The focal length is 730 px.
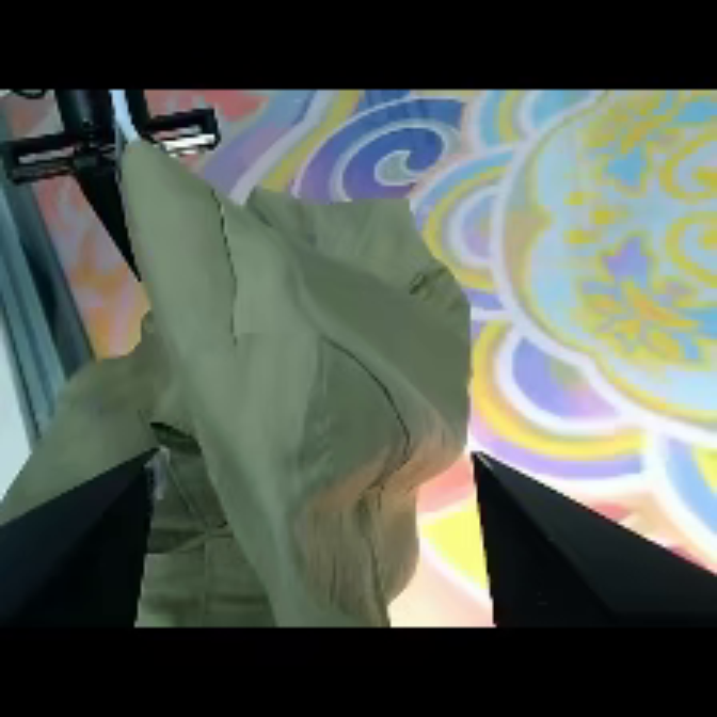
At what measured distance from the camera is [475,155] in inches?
25.34

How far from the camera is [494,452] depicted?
1.540 ft

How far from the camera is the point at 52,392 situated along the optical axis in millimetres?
645

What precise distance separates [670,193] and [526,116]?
0.16 metres

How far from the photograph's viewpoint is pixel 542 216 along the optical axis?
57.6 centimetres

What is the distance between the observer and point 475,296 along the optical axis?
0.55m

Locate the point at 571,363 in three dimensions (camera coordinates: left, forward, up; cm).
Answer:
(-17.3, 48.9, 2.3)

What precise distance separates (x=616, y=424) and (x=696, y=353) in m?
0.07

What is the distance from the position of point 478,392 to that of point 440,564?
127 millimetres

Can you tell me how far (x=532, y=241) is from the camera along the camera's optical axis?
563mm

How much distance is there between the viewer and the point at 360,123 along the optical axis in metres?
0.73

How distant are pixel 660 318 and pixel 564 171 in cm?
17.3

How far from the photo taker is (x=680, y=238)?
1.705 ft

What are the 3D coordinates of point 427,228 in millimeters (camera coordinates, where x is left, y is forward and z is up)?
(-96, 611, 140)

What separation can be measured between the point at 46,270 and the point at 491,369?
48.6 centimetres

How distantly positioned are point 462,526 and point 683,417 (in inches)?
5.80

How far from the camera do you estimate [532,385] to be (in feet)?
1.60

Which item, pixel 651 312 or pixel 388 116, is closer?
pixel 651 312

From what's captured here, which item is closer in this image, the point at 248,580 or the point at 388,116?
the point at 248,580

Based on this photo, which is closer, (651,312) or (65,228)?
(651,312)

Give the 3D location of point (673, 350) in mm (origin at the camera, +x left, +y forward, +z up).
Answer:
(-231, 470, 30)
